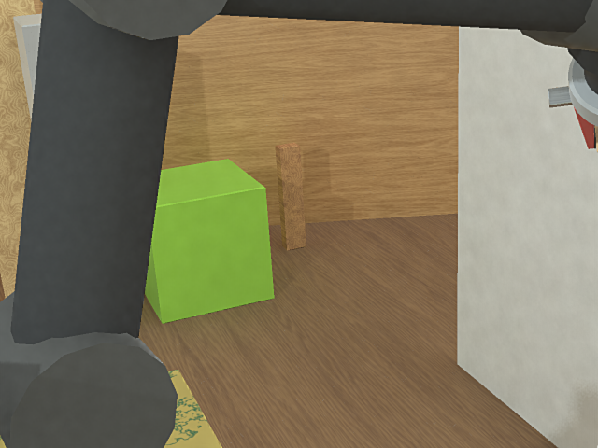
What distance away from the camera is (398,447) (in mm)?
2040

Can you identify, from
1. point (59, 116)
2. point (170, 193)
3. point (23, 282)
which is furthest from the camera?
point (170, 193)

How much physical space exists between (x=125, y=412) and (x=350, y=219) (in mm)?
3005

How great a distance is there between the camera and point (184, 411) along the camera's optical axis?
78.3 cm

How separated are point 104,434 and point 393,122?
9.646 ft

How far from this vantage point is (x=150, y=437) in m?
0.533

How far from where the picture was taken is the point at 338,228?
3.429 meters

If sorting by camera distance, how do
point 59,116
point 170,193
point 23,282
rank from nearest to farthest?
point 59,116, point 23,282, point 170,193

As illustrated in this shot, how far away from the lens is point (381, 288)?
2.873m

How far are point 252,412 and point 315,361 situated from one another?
0.294 metres

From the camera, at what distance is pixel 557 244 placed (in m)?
1.854

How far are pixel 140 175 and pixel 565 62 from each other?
55.09 inches

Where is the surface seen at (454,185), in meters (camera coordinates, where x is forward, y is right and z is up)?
(3.464, 0.627, 0.156)

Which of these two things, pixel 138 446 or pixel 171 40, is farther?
pixel 138 446

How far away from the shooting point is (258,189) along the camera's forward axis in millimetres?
2706

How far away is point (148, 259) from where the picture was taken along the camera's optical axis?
542 mm

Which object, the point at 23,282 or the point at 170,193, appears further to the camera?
the point at 170,193

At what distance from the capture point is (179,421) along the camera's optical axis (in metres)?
0.768

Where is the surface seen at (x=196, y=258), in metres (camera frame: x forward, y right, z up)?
(2.697, -0.321, -0.107)

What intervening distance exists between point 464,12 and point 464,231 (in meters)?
1.734

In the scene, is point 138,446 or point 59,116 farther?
point 138,446

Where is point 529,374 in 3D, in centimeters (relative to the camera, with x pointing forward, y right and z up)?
(205.1, 55.0, -36.0)

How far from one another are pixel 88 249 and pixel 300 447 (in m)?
1.655
